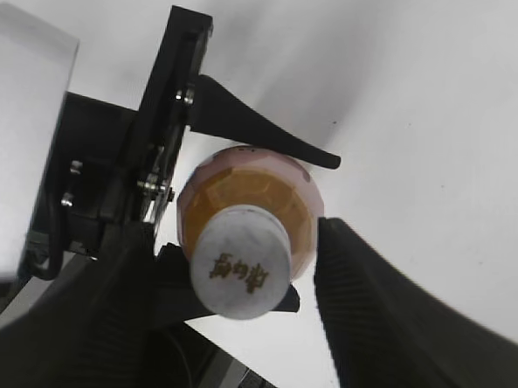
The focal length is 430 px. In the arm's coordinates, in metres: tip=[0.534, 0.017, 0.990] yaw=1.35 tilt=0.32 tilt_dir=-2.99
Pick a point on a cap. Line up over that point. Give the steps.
Cap: pixel (240, 263)
Where the gripper would land: (236, 252)
Offset right in the picture ≈ 0.001 m
Offset up in the picture ≈ -0.003 m
Picture right, in the arm's axes = (cos(yaw), sin(yaw)) = (cos(1.35), sin(1.35)) = (0.219, 0.976)
Picture up, in the arm's axes = (-sin(yaw), cos(yaw)) = (-0.976, 0.219)
Move = offset right * picture right + offset up * picture up = 0.001 * (0.219, 0.976) + (-0.003) * (-0.976, 0.219) = (0.003, 0.000) m
New position = tip + move = (0.534, 0.017) + (0.003, 0.000) = (0.537, 0.017) m
Length of the move = sqrt(0.003^2 + 0.000^2) = 0.003 m
Lined up before the move (within 0.02 m)? 0.003 < 0.02, so yes
